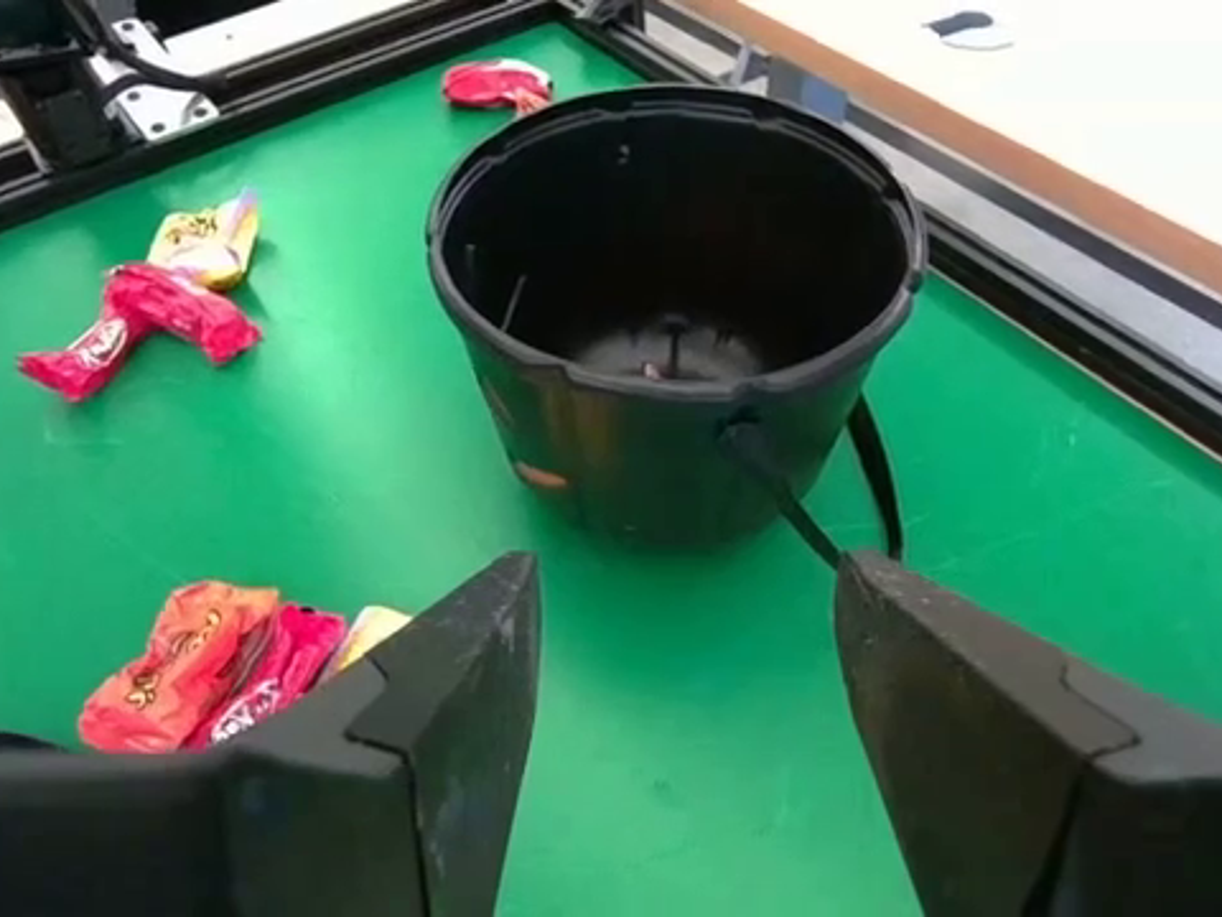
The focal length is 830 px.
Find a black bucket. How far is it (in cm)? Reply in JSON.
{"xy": [675, 281], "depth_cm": 41.1}
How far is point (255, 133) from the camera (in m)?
0.58
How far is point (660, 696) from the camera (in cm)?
32.6
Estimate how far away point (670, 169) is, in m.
0.37
